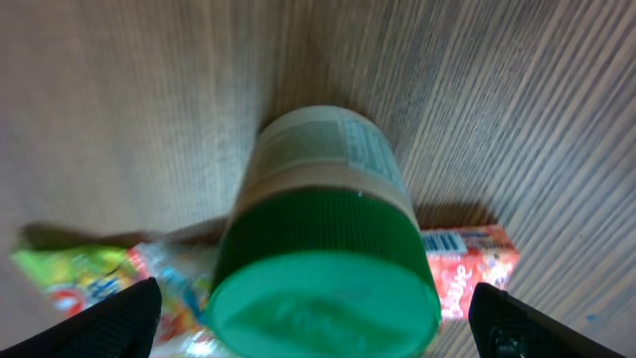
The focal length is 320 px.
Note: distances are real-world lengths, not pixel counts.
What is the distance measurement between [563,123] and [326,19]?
0.378ft

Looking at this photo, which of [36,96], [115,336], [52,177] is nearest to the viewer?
[115,336]

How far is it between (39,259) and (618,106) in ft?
0.98

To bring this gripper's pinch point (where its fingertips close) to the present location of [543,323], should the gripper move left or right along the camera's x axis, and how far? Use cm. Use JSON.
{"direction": "right", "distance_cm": 4.8}

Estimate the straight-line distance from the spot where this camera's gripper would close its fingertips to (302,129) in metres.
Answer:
0.06

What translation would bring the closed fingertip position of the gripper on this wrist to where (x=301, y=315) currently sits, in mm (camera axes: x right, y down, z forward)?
(-3, 2, -10)

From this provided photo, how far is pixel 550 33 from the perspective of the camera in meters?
0.12

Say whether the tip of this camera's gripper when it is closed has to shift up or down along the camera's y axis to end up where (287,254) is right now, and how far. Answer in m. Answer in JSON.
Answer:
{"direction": "up", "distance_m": 0.018}

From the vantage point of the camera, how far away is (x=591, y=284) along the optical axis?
21.0cm

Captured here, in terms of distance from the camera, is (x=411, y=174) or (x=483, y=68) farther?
(x=411, y=174)

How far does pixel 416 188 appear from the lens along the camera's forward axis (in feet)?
0.54

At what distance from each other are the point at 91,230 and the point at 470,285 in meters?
0.21

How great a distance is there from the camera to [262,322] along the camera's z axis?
8.7cm

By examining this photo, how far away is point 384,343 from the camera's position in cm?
9.3

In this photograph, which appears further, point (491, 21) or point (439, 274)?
point (439, 274)

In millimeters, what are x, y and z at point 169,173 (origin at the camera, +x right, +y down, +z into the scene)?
(-73, -2, 162)

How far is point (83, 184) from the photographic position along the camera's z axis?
0.548ft

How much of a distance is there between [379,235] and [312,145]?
0.04 metres

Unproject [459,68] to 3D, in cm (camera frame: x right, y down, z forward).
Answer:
(5.8, -4.4, 13.0)

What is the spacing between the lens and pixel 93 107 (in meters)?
0.14

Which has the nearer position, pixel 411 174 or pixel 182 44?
pixel 182 44

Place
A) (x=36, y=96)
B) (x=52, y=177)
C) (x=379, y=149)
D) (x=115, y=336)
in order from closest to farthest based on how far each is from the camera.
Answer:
(x=115, y=336)
(x=379, y=149)
(x=36, y=96)
(x=52, y=177)

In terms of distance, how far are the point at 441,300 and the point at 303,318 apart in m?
0.11

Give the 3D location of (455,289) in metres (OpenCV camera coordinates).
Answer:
(0.072, 0.057, 0.164)

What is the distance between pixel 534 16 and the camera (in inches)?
4.66

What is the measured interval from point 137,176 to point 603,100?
0.22 meters

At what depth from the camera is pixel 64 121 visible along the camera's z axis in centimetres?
14.6
